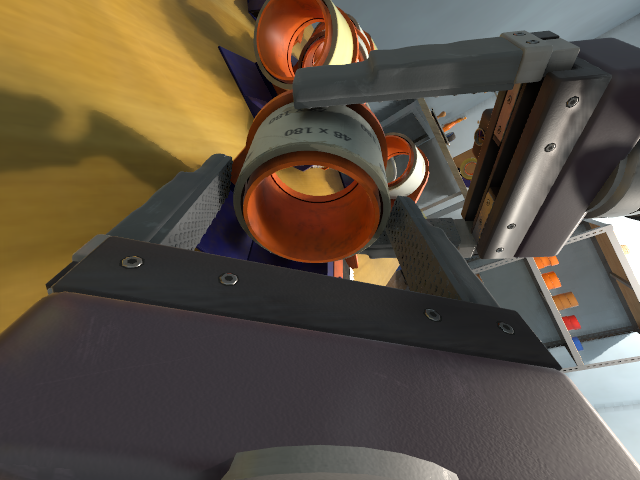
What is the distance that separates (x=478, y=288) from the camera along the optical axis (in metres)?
0.112

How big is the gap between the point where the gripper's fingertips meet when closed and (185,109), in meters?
0.121

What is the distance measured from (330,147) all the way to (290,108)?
45 millimetres

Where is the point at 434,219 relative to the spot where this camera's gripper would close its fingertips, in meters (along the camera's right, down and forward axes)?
(0.087, 0.013, 0.034)

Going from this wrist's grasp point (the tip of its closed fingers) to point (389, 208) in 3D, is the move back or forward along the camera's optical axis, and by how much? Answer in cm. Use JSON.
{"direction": "back", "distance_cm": 2.7}

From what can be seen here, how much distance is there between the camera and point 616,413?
100.54 inches

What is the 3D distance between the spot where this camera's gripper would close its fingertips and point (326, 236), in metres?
0.029

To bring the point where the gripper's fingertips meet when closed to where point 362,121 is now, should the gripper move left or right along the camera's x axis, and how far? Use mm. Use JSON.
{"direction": "right", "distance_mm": 27}

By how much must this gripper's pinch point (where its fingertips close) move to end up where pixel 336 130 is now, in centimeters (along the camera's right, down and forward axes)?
(1.2, -2.4, -4.1)

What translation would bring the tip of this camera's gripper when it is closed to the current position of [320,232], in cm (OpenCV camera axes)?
(0.4, 2.3, 1.4)

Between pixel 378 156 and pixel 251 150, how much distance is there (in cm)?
6.6

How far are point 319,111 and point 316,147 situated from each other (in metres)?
0.032

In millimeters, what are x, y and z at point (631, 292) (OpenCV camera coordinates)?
(2336, 394, 2248)

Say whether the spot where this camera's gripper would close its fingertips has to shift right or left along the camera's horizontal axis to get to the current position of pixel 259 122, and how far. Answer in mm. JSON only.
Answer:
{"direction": "left", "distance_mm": 32}

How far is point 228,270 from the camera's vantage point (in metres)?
0.071

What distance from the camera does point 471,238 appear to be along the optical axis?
20.5 centimetres

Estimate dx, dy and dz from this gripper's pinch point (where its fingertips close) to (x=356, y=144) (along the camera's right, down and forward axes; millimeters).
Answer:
(21, -17, -42)

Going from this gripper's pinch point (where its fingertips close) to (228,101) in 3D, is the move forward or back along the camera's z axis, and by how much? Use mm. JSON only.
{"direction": "forward", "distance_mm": 88}

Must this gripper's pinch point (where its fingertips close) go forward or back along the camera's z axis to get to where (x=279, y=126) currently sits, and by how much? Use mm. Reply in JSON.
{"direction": "back", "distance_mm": 35}

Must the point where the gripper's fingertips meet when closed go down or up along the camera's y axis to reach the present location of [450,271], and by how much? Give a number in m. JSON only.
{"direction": "down", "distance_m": 0.040}
